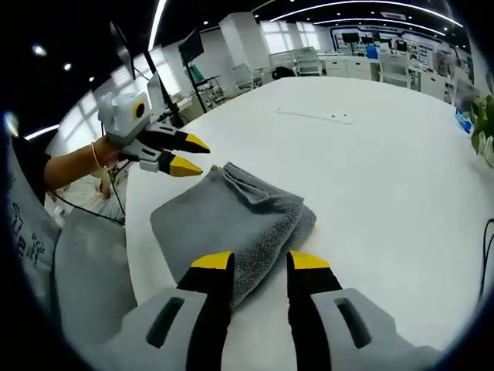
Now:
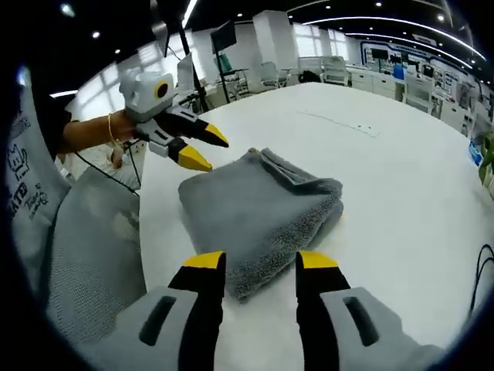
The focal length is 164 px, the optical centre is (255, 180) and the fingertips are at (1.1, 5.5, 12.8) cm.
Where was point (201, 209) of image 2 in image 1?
[173, 236]
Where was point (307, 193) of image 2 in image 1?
[265, 212]
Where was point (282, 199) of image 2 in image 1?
[243, 220]
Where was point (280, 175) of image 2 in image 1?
[240, 194]
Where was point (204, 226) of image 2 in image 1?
[179, 253]
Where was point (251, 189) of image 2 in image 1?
[216, 210]
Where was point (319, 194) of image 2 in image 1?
[275, 213]
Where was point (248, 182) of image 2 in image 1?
[213, 202]
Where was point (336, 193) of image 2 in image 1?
[294, 211]
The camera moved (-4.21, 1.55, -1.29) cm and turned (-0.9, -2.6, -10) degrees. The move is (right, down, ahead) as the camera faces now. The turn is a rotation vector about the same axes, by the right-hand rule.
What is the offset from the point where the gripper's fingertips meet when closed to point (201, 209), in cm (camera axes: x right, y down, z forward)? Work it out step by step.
In image 1: (173, 236)
Lens distortion: too large to triangulate
Estimated depth ~ 20.2 cm
Right of the camera ~ -7.0 cm
Down from the camera ~ 3.9 cm
Offset = (right, down, depth) - fingertips = (-7.0, 3.9, 20.2) - (1.1, 5.5, 12.8) = (-8.1, -1.6, 7.4) cm
Would the fingertips close on that exact spot? no
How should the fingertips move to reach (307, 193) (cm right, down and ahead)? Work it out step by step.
In image 1: (265, 212)
Lens distortion: small
Without the rotation = (265, 212) rotated by (0.9, 2.6, 10) degrees = (267, 211)
Parallax in x = 267 - 307 = -40 px
Pixels from centre = 267 - 255 = 12 px
Depth = (focal length * move right - pixels from centre * move ahead) / parallax = (164 * (-4.21) - 12 * (-1.29)) / (-40) = (-690.44 - (-15.48)) / (-40) = -674.96 / (-40) = 16.9 cm
Right of the camera ~ 5.6 cm
Down from the camera ~ 1.5 cm
Offset = (right, down, depth) - fingertips = (5.6, 1.5, 16.9) - (1.1, 5.5, 12.8) = (4.5, -4.0, 4.1) cm
Would the fingertips close on that exact spot? no
